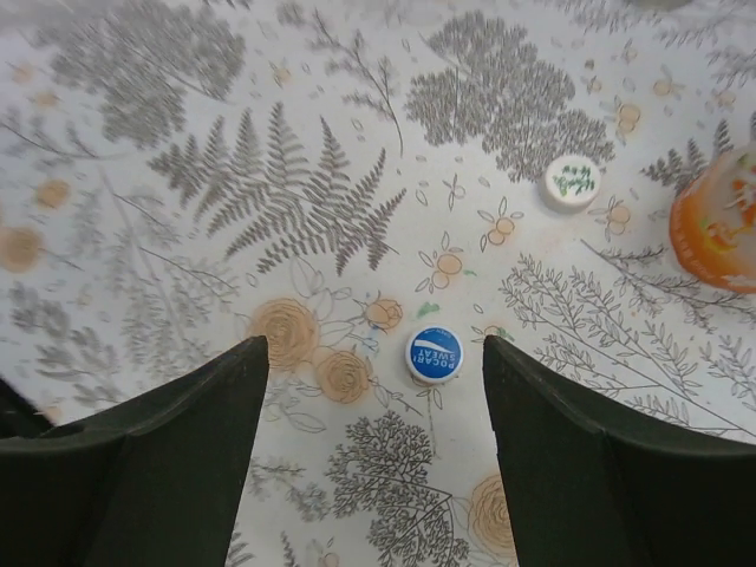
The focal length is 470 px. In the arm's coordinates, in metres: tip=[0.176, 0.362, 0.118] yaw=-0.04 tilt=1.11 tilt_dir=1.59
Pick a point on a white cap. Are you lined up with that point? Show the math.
White cap: pixel (434, 353)
Where the gripper would land if it went straight down: (399, 368)
Offset right in the picture ≈ 0.019 m
Offset up in the picture ≈ 0.006 m
Picture right, in the arm's axes = (cos(yaw), sin(yaw)) = (cos(-0.04), sin(-0.04)) = (0.999, -0.040)
Picture up, in the arm's axes = (-sin(yaw), cos(yaw)) = (0.040, 0.999)
Move = offset right × picture right + offset up × picture up = 0.019 × (0.999, -0.040) + 0.006 × (0.040, 0.999) = (0.019, 0.005) m
New position = tip + move = (0.176, 0.362) + (0.019, 0.005) = (0.195, 0.367) m
Distance to move = √(0.019² + 0.005²) = 0.01965 m
Lined up (within 0.02 m)? 0.01965 < 0.02, so yes
